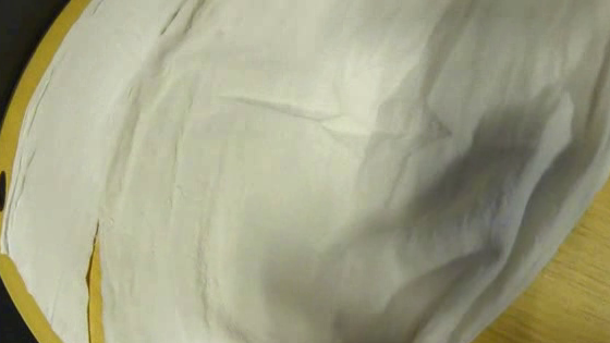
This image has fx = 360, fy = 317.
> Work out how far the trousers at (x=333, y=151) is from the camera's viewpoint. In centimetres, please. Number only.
14.5
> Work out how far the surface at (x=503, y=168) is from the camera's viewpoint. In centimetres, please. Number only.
11.4
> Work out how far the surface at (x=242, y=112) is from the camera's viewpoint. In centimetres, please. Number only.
16.7
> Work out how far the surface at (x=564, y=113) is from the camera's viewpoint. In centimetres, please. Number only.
10.5
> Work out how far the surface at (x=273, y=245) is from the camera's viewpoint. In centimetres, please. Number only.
15.4
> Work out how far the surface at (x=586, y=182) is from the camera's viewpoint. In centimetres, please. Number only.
9.9
